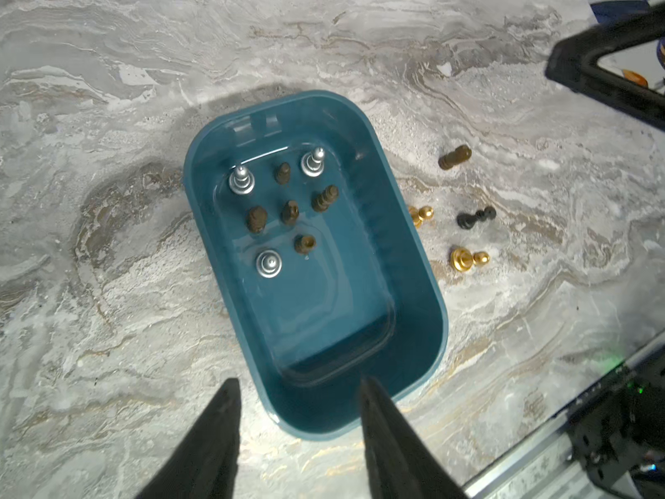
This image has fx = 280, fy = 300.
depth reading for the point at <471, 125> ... 13.9 inches.
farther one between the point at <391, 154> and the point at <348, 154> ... The point at <391, 154>.
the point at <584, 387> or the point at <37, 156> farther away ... The point at <584, 387>.
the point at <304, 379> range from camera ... 10.3 inches.
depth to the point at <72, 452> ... 8.1 inches.
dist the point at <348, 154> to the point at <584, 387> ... 14.7 inches.
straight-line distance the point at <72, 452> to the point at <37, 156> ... 9.2 inches.
